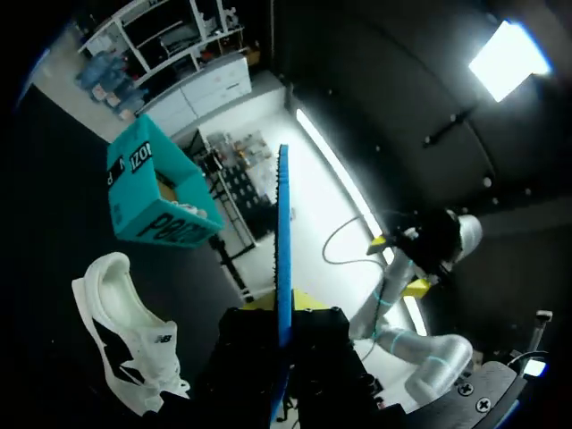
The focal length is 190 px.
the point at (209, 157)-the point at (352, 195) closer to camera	the point at (209, 157)
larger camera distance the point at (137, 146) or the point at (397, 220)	the point at (397, 220)
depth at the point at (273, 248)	10.2 feet
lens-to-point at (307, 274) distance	9.9 feet
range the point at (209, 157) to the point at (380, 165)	9.5 feet
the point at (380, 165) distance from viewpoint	10.0 feet
